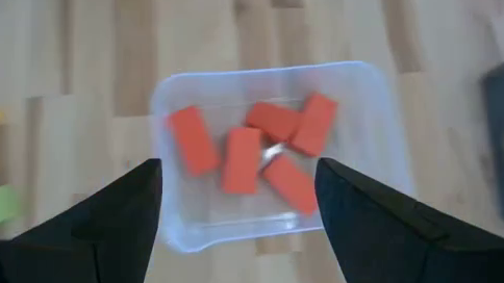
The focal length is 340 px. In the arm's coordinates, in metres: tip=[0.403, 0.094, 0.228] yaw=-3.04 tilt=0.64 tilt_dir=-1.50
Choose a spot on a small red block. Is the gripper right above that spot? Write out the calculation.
Small red block: pixel (319, 114)
Going straight down, the gripper lands at: (213, 200)
Offset right in the picture ≈ 0.106 m
Offset up in the picture ≈ 0.084 m
Picture right, in the arm's axes = (cos(yaw), sin(yaw)) = (cos(-3.04), sin(-3.04)) = (-0.995, -0.101)
Picture up, in the arm's axes = (-sin(yaw), cos(yaw)) = (0.101, -0.995)
Move = offset right * picture right + offset up * picture up = 0.106 * (-0.995, -0.101) + 0.084 * (0.101, -0.995) = (-0.097, -0.094) m
Goal = tip + move = (0.403, 0.094) + (-0.097, -0.094) = (0.306, 0.000) m
Distance to move = sqrt((-0.097)^2 + (-0.094)^2) = 0.135 m
Lined up (within 0.02 m)? 0.135 >= 0.02, so no
